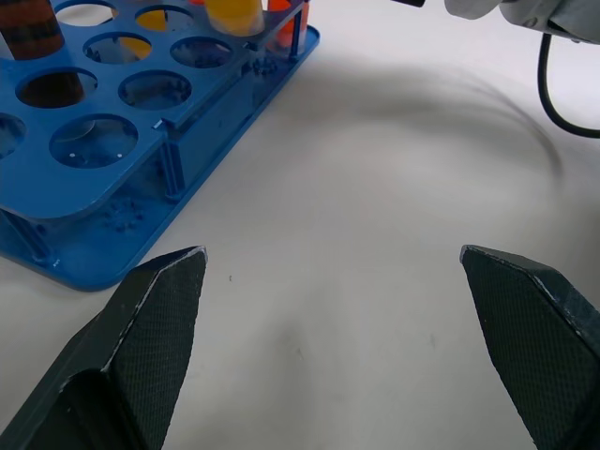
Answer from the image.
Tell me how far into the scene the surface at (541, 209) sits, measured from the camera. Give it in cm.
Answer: Roughly 19.6 centimetres.
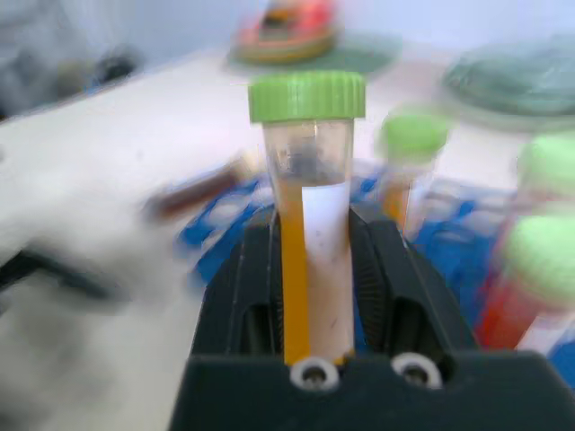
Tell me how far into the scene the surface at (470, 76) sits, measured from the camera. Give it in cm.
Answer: Roughly 43.7 centimetres.
